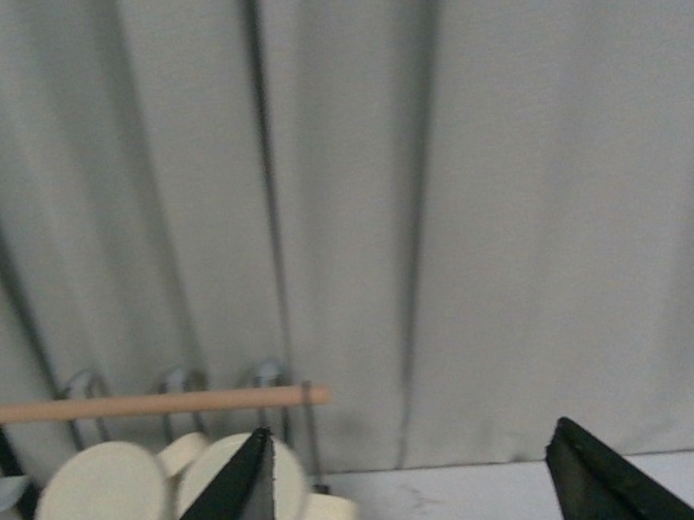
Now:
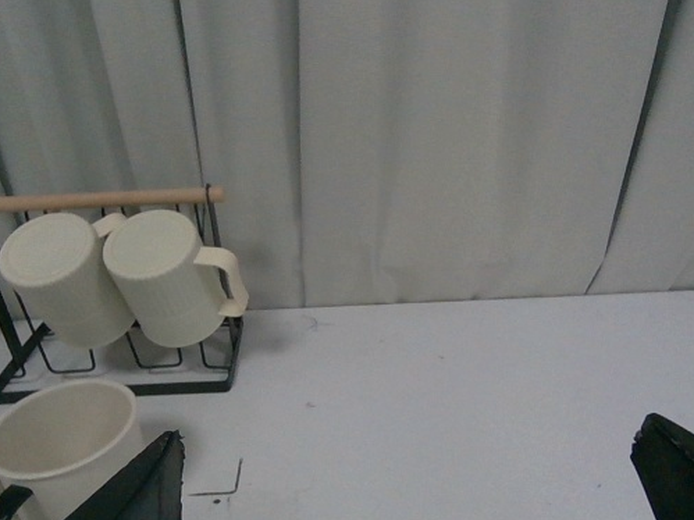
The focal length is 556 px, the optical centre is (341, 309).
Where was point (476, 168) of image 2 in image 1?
[639, 327]
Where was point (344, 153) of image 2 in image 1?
[474, 319]
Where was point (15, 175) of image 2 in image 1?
[53, 346]
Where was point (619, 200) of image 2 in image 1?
out of view
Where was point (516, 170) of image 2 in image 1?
[691, 327]
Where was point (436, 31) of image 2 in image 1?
[612, 173]
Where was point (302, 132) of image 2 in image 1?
[422, 297]
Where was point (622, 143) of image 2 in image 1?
out of view
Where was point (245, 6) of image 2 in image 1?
[359, 152]
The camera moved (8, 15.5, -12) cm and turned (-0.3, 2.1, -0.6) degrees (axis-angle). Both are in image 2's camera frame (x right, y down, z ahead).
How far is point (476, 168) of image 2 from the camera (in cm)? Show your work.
Same point in image 1: (639, 327)
Lens distortion: small
Corrected for the turn = (639, 327) rotated by (0.3, -2.1, 0.6) degrees = (613, 327)
Parallax in y = 327 - 168 = 159 px
Pixels from centre = 327 - 309 = 18 px
Depth = (focal length × move down - pixels from centre × move ahead) / parallax = (556 × 15.5 - 18 × (-12)) / 159 = (8618 - (-216)) / 159 = 8834 / 159 = 55.6 cm
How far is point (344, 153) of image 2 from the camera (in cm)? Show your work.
Same point in image 1: (474, 319)
Lens distortion: small
Corrected for the turn = (474, 319) rotated by (0.3, -2.1, 0.6) degrees = (453, 317)
Parallax in y = 317 - 153 = 164 px
Pixels from centre = 317 - 309 = 8 px
Depth = (focal length × move down - pixels from centre × move ahead) / parallax = (556 × 15.5 - 8 × (-12)) / 164 = (8618 - (-96)) / 164 = 8714 / 164 = 53.1 cm
